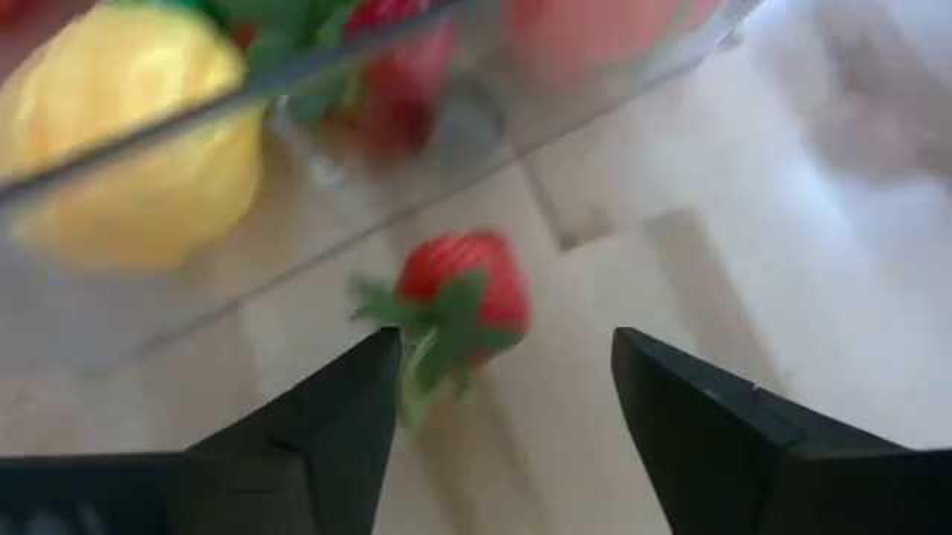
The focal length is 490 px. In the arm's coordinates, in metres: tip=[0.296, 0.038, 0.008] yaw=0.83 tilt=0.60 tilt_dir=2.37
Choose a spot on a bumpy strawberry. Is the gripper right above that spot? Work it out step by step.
Bumpy strawberry: pixel (463, 292)
Spot straight below the gripper: (513, 354)
Error right in the picture ~ -0.014 m
Error up in the picture ~ 0.012 m
Picture right, in the arm's axes = (cos(yaw), sin(yaw)) = (cos(0.83), sin(0.83)) = (0.675, 0.738)
Picture up, in the arm's axes = (-sin(yaw), cos(yaw)) = (-0.738, 0.675)
Move = error right * picture right + error up * picture up = -0.014 * (0.675, 0.738) + 0.012 * (-0.738, 0.675) = (-0.018, -0.002) m
Goal = tip + move = (0.296, 0.038) + (-0.018, -0.002) = (0.278, 0.036) m
Length of the move = sqrt((-0.018)**2 + (-0.002)**2) = 0.018 m
Lined up (within 0.02 m)? 0.018 < 0.02, so yes
